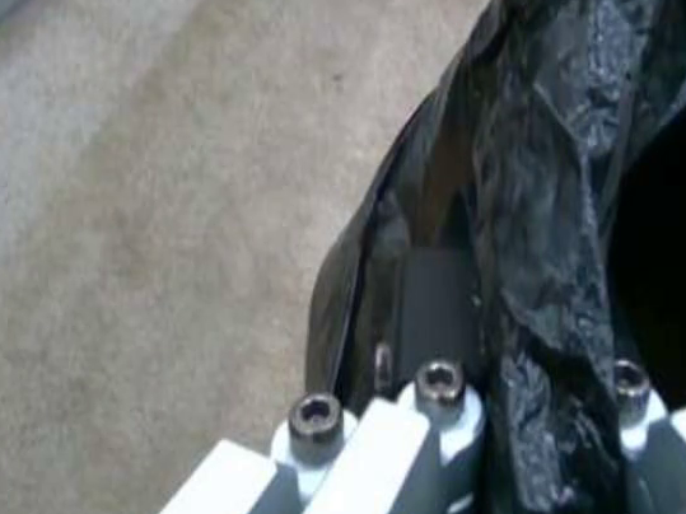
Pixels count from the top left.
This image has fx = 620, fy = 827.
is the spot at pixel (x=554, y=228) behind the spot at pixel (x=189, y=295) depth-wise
No
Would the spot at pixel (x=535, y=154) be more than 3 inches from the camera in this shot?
Yes
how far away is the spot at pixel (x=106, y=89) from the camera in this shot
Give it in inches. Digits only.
24.2
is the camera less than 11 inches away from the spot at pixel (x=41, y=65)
No
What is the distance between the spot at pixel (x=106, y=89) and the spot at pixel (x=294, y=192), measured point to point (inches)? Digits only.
7.4
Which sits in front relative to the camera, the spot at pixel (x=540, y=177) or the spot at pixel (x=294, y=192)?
spot at pixel (x=540, y=177)
